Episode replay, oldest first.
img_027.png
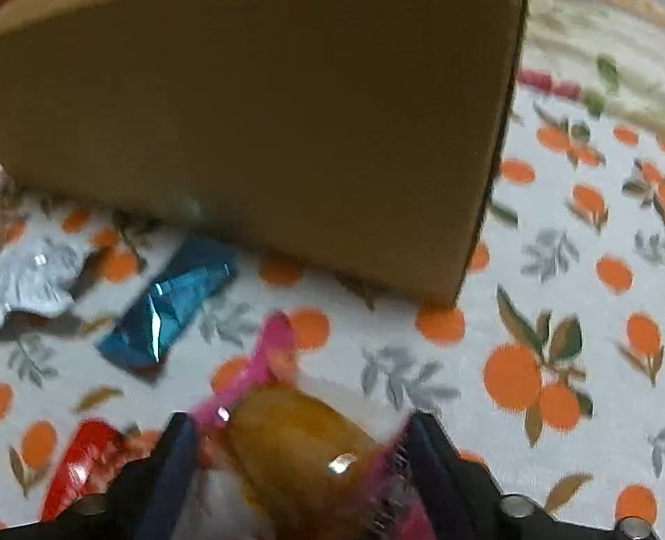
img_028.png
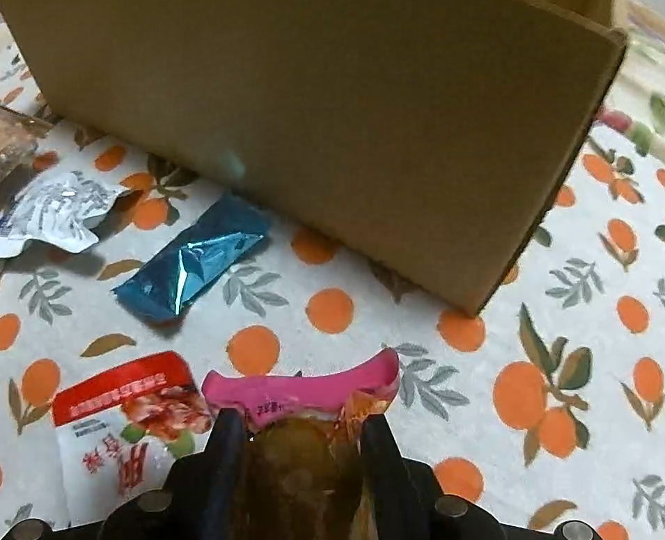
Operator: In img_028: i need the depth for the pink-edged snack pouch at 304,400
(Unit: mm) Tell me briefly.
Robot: 124 millimeters, roughly.
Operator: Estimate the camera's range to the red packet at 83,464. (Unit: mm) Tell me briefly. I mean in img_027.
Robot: It's roughly 119 millimeters from the lens.
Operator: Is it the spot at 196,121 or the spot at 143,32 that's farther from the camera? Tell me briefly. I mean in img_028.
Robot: The spot at 196,121 is deeper.
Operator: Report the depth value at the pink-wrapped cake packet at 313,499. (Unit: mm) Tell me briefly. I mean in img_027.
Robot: 100 millimeters or so.
